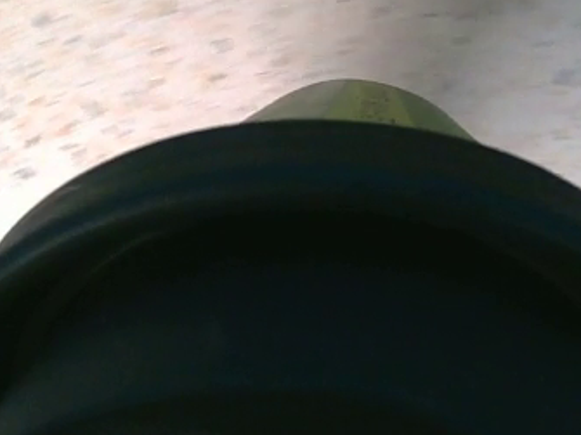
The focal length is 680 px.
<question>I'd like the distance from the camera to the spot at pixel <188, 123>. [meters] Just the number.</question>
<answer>0.23</answer>
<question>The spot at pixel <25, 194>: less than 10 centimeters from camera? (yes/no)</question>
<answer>No.</answer>
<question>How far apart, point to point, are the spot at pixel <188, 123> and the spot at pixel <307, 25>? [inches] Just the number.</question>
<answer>2</answer>
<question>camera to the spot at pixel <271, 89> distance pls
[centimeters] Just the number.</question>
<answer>23</answer>
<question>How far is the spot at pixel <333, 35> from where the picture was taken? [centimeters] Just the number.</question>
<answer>22</answer>
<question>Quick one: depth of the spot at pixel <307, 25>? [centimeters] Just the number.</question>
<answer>22</answer>
